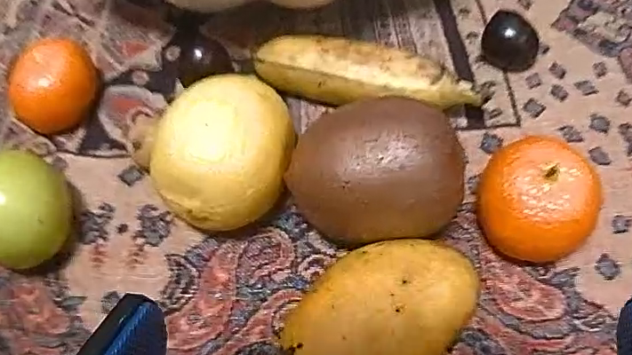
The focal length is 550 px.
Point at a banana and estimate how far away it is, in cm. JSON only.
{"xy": [356, 69], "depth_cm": 22.8}
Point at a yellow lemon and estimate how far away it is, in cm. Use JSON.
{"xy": [222, 151], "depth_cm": 17.8}
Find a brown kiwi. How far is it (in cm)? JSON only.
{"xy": [378, 169], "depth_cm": 17.7}
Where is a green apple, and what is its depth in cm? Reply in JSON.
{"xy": [18, 209], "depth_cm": 17.3}
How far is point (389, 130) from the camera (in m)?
0.180
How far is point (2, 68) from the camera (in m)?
0.251
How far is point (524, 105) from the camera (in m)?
0.246
